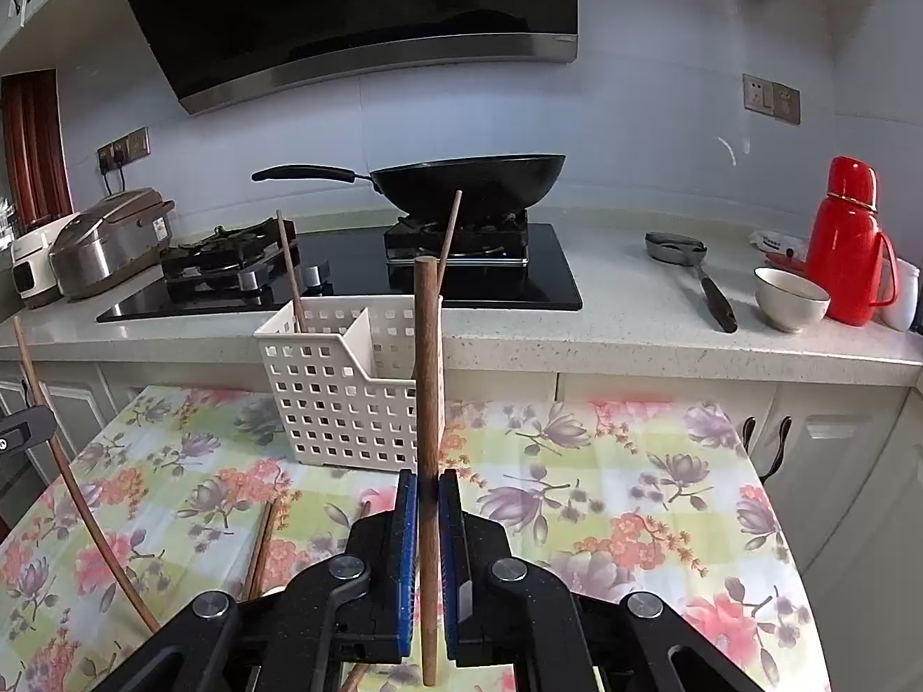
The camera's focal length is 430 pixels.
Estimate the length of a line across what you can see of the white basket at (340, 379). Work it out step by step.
True span ~ 16.1 cm
Opposite edges: (333, 296), (338, 464)
Span in pixels = sqrt((338 - 333)**2 + (464 - 296)**2) = 168 px
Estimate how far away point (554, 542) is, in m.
0.318
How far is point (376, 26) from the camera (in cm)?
62.3
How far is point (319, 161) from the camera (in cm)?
92.0
